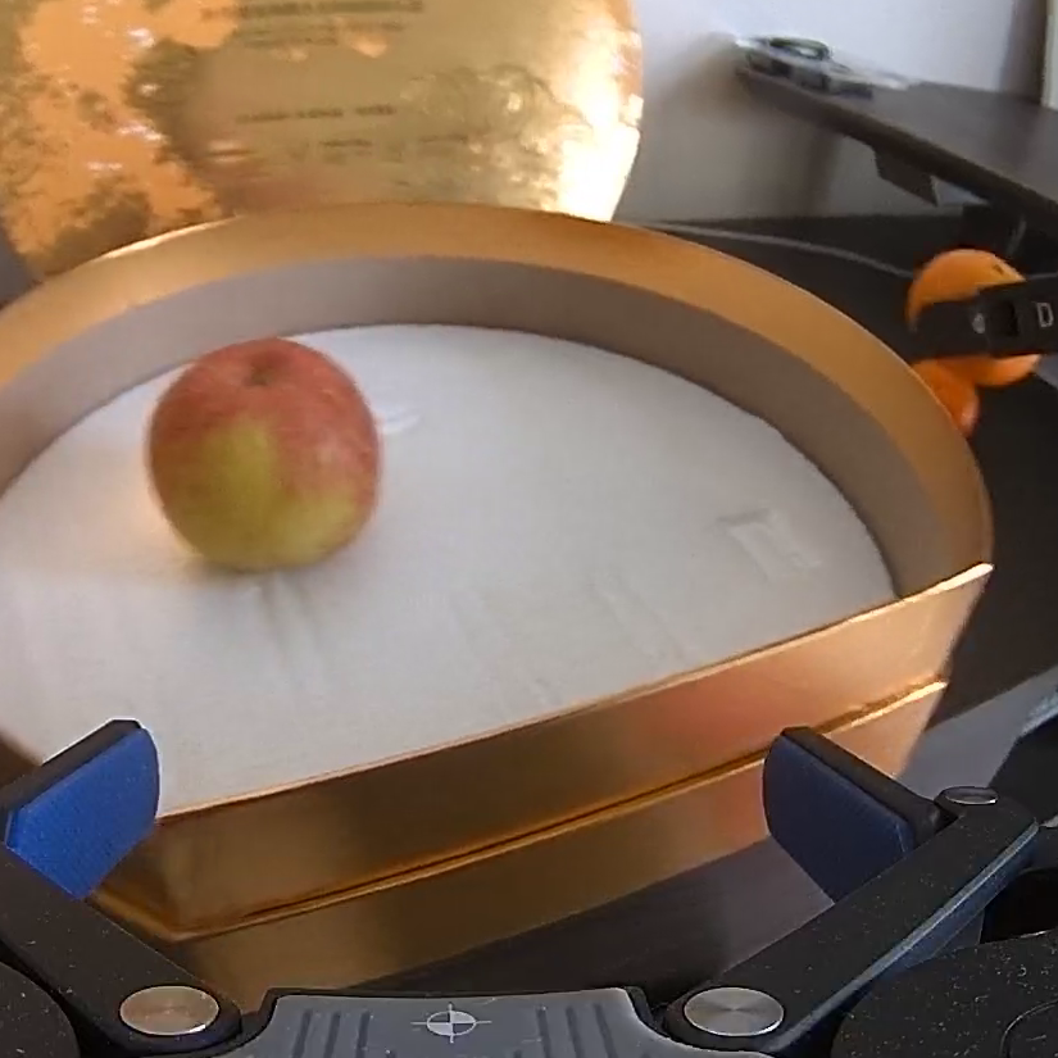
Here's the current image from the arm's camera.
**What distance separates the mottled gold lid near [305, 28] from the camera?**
Approximately 43.1 cm

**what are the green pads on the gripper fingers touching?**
The pads are blue, not green, and they aren't gripping anything.

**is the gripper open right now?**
Yes, its two fingers are spread apart with nothing between them.

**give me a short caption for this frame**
Apple in an open gold box, seen from the gripper

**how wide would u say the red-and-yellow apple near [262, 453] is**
Approximately 7.6 cm

